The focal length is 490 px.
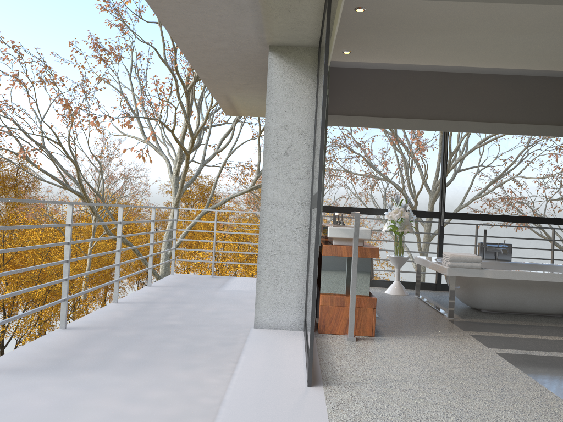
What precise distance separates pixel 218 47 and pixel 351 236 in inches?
76.0

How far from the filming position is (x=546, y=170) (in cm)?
827

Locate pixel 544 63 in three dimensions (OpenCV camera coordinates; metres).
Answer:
(2.95, -1.60, 5.47)

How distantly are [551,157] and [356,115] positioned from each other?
3934mm

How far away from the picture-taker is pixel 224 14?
11.2 ft

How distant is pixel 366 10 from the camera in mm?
4322

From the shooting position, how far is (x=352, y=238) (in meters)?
3.93

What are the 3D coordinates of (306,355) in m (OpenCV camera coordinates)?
(0.16, 0.95, 3.09)

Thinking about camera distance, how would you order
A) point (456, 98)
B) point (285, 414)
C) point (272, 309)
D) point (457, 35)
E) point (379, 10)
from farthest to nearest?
point (456, 98) → point (457, 35) → point (379, 10) → point (272, 309) → point (285, 414)

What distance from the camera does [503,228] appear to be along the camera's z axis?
8078 mm

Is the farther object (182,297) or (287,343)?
(182,297)

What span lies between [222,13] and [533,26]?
2.94 meters

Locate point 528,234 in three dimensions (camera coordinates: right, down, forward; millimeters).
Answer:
(4106, 469, 8101)

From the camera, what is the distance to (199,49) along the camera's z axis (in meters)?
4.19

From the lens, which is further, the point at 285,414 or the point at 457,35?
the point at 457,35

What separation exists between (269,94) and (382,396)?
246cm

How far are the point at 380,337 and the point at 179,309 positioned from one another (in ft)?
6.12

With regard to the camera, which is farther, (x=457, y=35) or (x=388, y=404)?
(x=457, y=35)

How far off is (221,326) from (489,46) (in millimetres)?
3877

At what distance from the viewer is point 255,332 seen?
383 centimetres

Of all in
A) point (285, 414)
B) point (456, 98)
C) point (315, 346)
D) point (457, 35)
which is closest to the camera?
point (285, 414)

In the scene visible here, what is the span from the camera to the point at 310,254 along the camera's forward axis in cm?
311

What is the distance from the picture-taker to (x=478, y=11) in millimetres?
4234
